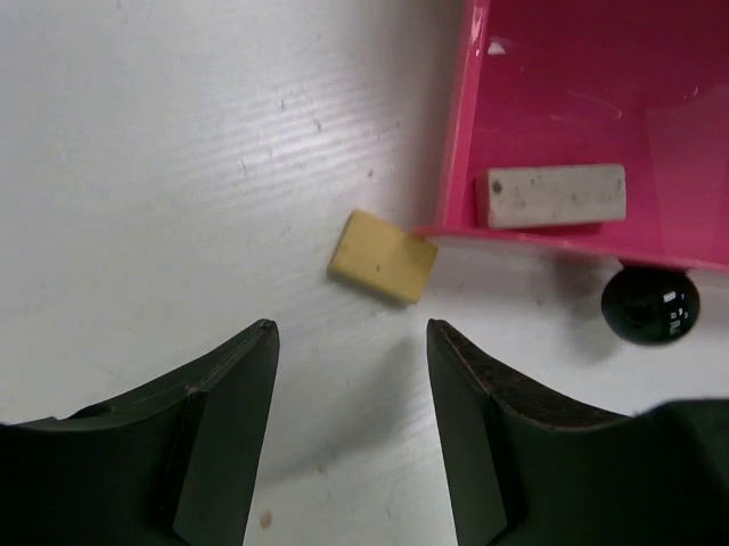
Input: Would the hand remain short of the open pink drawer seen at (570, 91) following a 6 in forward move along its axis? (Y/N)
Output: N
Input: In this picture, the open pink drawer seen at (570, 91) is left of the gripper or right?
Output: Right
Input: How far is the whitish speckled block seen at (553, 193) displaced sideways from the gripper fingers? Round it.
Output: 3 in right
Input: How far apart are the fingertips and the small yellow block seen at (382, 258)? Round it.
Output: 1 in
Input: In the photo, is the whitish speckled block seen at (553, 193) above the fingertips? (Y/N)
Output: Y
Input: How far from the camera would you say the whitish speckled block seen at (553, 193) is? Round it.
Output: 6 in
